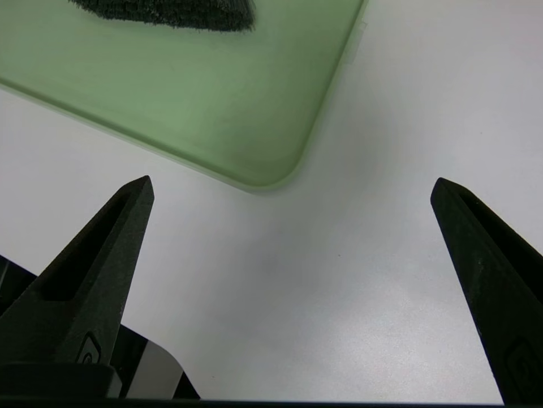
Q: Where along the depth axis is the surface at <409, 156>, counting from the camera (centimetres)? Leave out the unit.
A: 25.6
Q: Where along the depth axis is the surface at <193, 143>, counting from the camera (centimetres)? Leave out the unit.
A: 28.6
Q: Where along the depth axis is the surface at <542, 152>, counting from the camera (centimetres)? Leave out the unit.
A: 24.1
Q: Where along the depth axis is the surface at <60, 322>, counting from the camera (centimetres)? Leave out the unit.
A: 6.5
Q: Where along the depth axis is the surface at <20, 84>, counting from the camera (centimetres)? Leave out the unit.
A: 31.8
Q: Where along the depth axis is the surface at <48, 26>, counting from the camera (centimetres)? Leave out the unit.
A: 31.3
